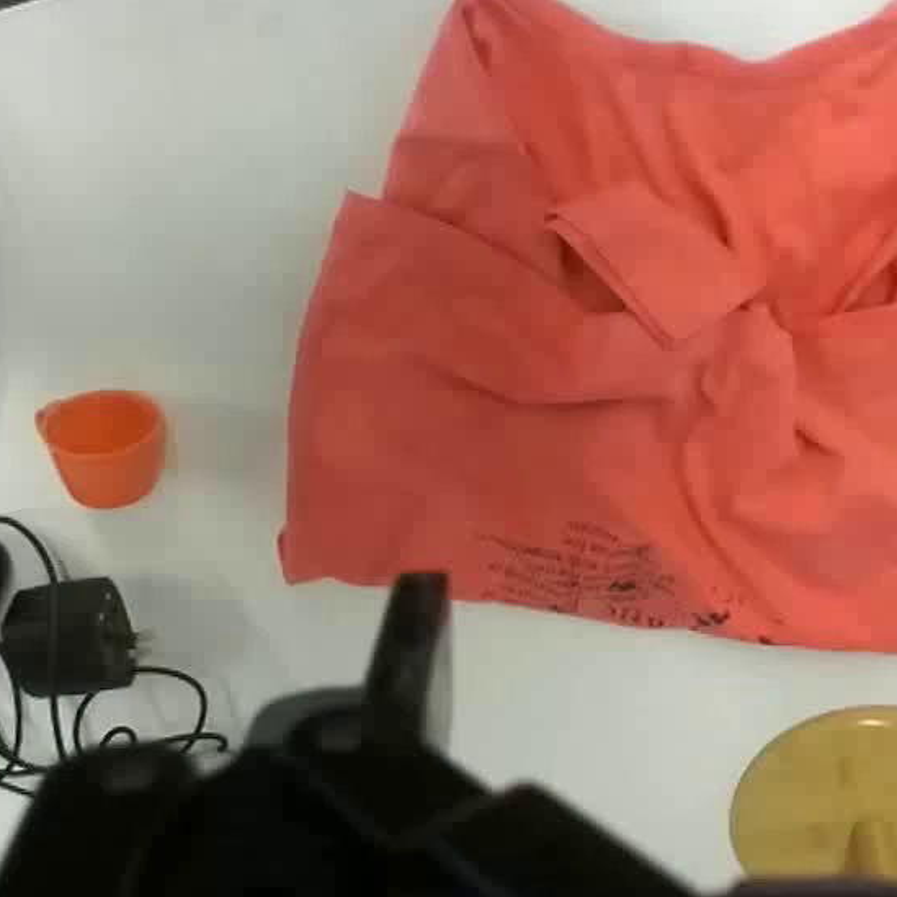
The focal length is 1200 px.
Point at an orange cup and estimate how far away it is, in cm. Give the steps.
Position in the image: (108, 458)
Edges: (48, 450), (165, 450)
Span in the image = 165 − 48 = 117 px
Real span ≈ 5.7 cm
Distance = focal length × real span / span in the image = 1200 × 5.7 / 117 = 58.5 cm
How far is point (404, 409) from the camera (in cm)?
60.7
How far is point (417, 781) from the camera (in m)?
0.11
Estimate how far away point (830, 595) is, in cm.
63.9
